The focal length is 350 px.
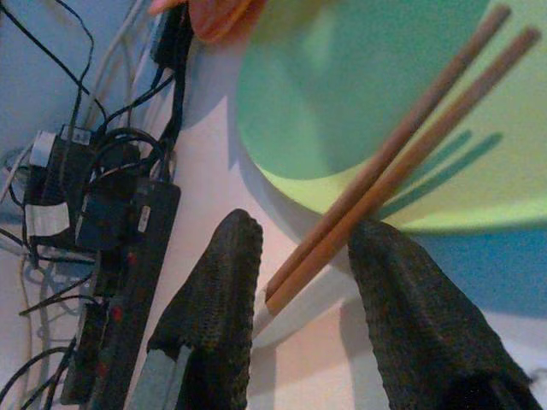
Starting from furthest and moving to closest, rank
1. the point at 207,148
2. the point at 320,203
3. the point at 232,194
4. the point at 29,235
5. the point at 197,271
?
the point at 29,235 → the point at 207,148 → the point at 232,194 → the point at 320,203 → the point at 197,271

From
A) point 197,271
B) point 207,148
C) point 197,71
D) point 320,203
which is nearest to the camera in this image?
point 197,271

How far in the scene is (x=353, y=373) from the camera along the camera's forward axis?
120 millimetres

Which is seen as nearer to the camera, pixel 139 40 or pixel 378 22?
pixel 378 22

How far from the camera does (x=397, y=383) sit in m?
0.070

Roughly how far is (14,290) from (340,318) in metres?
0.532

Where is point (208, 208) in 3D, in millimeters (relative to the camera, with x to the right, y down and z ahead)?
(-53, 3, 265)

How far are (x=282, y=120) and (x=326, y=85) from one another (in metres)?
0.030

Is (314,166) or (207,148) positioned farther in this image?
(207,148)

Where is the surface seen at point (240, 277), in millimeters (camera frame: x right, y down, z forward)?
(-8, 16, 74)

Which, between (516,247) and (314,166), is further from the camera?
(314,166)

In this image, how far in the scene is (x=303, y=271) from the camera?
0.409 ft

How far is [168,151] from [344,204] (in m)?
0.295

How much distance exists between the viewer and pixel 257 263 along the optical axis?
0.295 ft

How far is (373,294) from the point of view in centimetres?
8.2

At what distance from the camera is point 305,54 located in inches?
7.23

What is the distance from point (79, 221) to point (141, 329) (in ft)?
0.385

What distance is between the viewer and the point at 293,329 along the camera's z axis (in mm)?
148

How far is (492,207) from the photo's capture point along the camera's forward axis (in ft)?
0.278

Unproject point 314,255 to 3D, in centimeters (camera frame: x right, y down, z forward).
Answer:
(1.3, 1.7, 11.8)

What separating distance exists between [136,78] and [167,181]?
22.3 cm

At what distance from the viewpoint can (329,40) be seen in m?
0.171

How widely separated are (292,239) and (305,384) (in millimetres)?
62
